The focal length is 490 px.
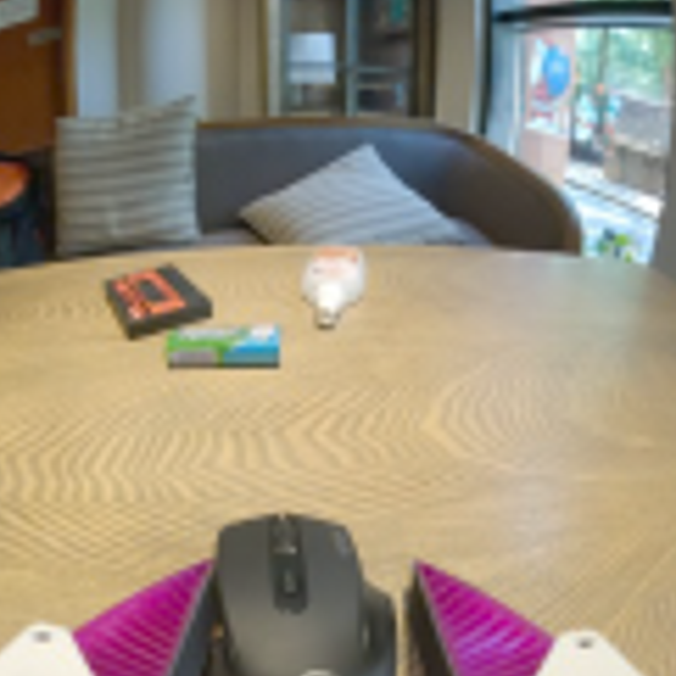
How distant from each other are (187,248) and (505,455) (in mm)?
1137

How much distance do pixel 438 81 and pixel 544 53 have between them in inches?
27.48

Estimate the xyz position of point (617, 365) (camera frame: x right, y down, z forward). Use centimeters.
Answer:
(25.0, 1.8, 38.6)

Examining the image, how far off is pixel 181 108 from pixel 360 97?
127.8 cm

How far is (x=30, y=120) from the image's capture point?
221.9cm

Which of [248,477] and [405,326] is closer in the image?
[248,477]

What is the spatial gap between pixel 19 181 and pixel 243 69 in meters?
1.616

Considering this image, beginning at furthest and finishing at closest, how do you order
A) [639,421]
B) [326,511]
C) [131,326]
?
[131,326] > [639,421] > [326,511]

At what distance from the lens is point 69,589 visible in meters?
0.181

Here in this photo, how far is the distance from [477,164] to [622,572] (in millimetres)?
1359

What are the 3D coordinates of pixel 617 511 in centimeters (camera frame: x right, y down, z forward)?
(16.4, 9.5, 23.7)

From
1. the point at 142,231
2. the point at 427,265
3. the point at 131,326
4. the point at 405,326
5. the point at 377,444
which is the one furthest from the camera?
the point at 142,231

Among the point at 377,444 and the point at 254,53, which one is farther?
the point at 254,53

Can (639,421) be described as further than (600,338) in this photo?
No

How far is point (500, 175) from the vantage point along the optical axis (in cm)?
129.8

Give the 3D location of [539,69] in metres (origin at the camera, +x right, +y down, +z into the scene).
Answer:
(0.824, -1.119, 1.650)

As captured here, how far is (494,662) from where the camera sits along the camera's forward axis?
0.088 metres

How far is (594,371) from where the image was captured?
1.226 feet

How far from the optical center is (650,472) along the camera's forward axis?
26.6 centimetres

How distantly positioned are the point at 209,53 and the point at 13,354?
2.463 metres

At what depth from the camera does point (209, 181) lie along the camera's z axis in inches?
52.86

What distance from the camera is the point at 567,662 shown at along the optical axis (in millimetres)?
82

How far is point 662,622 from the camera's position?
6.59 inches
